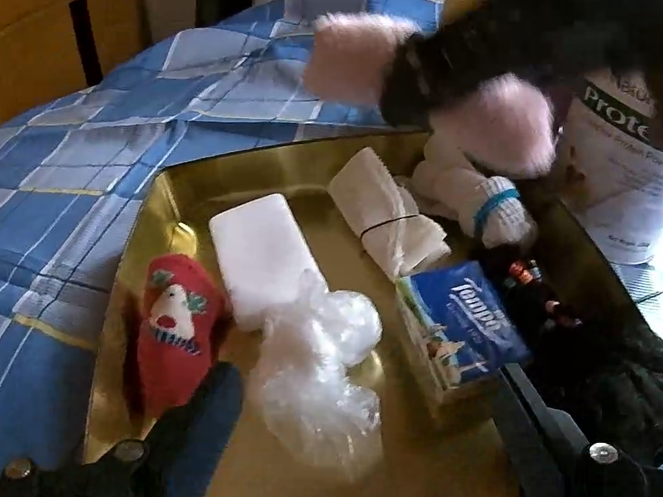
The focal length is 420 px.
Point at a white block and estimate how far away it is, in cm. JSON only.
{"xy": [263, 247], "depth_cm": 26.0}
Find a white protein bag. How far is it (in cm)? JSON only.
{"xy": [618, 161], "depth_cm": 24.3}
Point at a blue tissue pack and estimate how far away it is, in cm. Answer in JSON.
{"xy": [455, 331], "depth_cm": 20.3}
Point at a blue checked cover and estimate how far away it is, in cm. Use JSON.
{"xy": [30, 203], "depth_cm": 34.5}
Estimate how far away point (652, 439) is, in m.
0.128
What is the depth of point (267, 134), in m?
0.405
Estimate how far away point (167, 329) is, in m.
0.199
